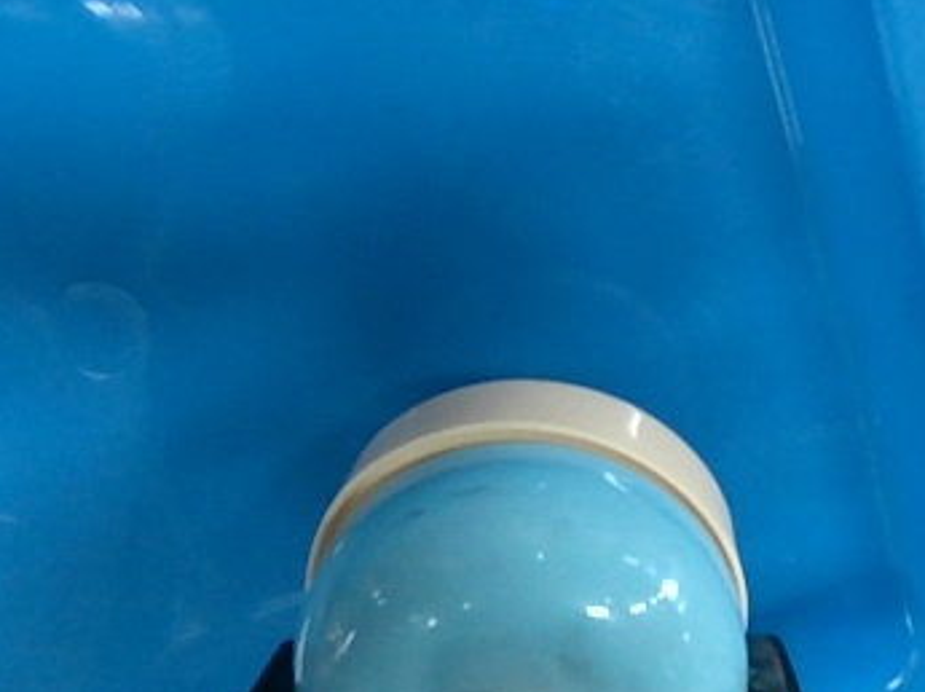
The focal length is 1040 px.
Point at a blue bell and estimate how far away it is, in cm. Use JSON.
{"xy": [524, 666], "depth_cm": 11.3}
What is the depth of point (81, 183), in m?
0.159
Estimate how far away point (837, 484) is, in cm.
17.5
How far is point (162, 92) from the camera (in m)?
0.155
